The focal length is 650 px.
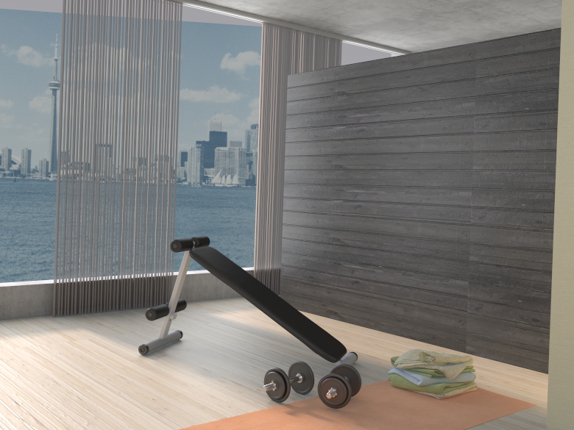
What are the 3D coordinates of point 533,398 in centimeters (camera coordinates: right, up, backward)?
(134, -99, -366)

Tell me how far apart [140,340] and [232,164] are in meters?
30.9

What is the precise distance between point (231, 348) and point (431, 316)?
4.85 ft

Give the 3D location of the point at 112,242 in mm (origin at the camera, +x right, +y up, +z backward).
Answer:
(-1473, -230, -5445)

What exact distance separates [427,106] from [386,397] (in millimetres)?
2245

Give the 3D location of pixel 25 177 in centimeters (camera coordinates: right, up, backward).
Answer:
(-1356, 194, -3316)

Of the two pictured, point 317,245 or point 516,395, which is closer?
point 516,395

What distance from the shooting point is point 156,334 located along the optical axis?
4.72m

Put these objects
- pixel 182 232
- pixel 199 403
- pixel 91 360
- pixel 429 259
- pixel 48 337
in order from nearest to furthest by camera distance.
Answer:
pixel 199 403 → pixel 91 360 → pixel 48 337 → pixel 429 259 → pixel 182 232

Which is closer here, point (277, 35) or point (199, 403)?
point (199, 403)

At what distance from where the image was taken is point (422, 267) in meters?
4.87

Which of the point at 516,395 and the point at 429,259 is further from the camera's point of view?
the point at 429,259

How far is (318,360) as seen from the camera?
166 inches

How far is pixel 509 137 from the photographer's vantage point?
434 centimetres

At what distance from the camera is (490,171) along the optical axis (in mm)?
4443

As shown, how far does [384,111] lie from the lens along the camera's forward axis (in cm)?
513

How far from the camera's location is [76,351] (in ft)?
13.7

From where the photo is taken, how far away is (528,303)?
167 inches

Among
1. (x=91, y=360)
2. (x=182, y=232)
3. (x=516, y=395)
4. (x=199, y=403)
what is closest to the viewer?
(x=199, y=403)

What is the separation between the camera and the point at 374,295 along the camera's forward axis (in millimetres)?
5226

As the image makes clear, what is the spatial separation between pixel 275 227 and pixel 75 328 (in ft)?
7.94

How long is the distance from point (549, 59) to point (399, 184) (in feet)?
4.59

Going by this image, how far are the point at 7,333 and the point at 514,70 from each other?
3900 mm
